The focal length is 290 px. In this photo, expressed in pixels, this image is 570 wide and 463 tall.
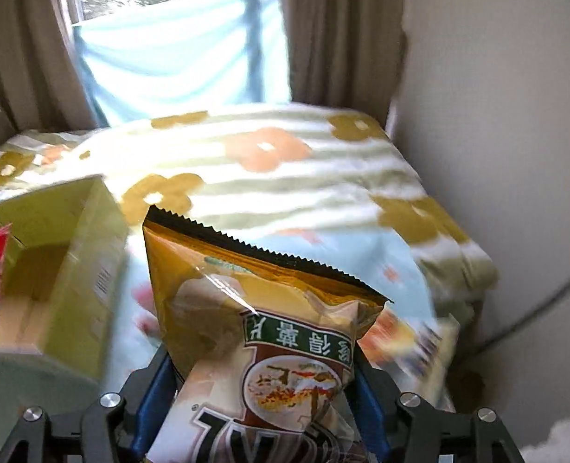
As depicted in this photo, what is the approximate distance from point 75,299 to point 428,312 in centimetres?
40.1

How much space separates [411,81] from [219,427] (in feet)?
4.354

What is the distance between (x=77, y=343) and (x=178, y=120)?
1.050m

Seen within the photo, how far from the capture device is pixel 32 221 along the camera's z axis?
1.121ft

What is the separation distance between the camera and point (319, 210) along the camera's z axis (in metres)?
0.693

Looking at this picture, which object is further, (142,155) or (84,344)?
(142,155)

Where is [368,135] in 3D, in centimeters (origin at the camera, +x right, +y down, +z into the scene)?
(32.0, -37.0, 100.7)

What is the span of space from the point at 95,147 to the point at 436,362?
50.16 inches

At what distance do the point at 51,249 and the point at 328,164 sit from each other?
0.775 m

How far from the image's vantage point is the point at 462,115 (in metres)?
0.742

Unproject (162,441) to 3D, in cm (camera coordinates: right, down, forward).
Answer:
(-3.3, 5.8, 5.8)

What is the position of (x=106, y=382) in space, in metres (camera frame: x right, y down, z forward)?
(-0.210, 0.174, 0.251)

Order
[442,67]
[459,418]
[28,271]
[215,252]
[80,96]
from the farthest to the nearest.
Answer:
[80,96] → [442,67] → [28,271] → [215,252] → [459,418]

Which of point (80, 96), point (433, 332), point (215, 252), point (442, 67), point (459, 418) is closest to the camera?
point (459, 418)

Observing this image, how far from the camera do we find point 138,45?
42.46 inches

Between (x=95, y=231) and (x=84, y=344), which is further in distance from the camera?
(x=95, y=231)

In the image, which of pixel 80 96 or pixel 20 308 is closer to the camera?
pixel 20 308

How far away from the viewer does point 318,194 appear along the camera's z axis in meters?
0.782

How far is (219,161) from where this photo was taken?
882 mm

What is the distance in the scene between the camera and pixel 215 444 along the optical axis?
0.056 m

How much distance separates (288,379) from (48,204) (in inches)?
17.95

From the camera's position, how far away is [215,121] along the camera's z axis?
1.051 metres

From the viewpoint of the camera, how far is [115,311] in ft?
1.050
